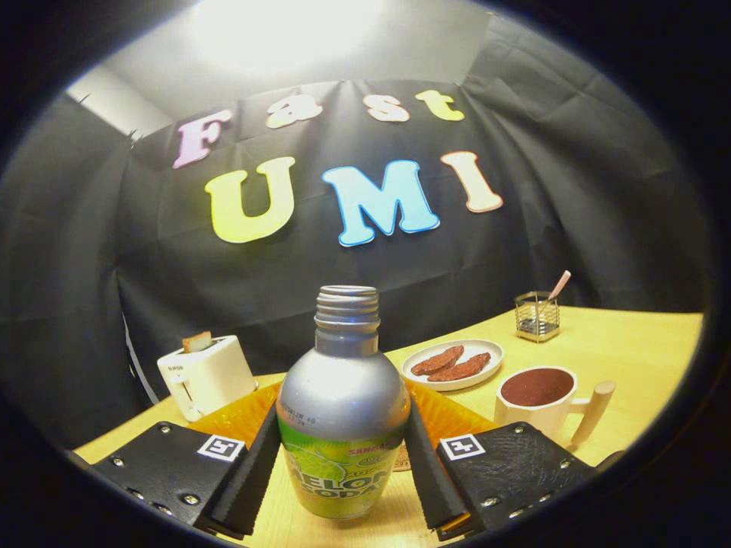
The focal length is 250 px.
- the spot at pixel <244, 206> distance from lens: 26.7 inches
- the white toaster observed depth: 11.9 inches
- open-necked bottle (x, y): <343, 411>
